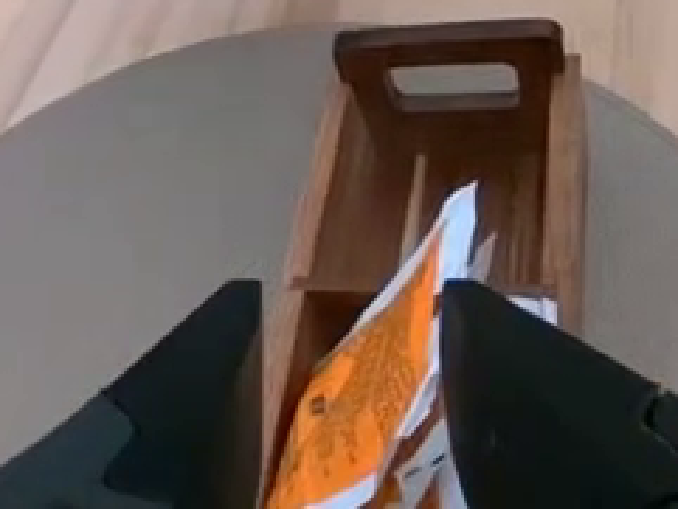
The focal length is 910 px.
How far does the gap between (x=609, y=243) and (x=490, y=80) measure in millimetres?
64

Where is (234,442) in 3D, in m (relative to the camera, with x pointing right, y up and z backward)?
(-0.010, -0.017, -0.083)

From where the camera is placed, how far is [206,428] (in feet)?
0.23

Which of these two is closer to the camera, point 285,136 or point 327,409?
point 327,409

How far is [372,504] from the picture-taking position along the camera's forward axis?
0.20 m

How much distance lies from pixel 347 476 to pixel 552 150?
0.11 meters

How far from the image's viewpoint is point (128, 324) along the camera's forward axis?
0.32 m

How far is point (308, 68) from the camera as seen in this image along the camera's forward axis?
0.37 metres

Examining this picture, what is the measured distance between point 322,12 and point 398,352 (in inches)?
8.62

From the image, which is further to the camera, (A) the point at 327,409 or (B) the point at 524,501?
(A) the point at 327,409

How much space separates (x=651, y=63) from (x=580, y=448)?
11.33 inches

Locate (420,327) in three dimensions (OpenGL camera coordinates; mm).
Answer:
(18, -16, -205)

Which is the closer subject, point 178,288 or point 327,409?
point 327,409

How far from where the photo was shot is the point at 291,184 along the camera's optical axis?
1.117 feet

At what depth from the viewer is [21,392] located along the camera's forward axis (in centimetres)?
32.0

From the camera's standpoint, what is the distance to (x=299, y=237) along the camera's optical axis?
0.867 feet

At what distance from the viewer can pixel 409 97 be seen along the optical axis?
0.30 metres
